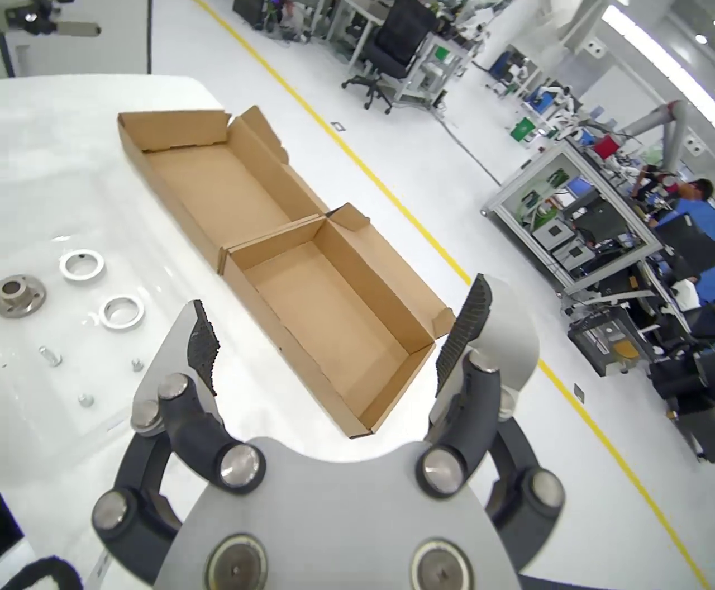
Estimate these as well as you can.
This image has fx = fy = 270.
What is the depth value of point (389, 101)? -> About 3.03 meters.
Tell me how far into the scene point (555, 150) sits, measured from the camera. -> About 2.25 meters.
I'd like the distance from the camera to point (360, 62). -> About 3.34 meters.
Depth of point (274, 404) from the viewer? -> About 0.37 meters.
For point (335, 58) and point (597, 465), whose distance to the camera is larger? -> Point (335, 58).
Estimate the camera's range to point (338, 289). -> About 0.53 meters.
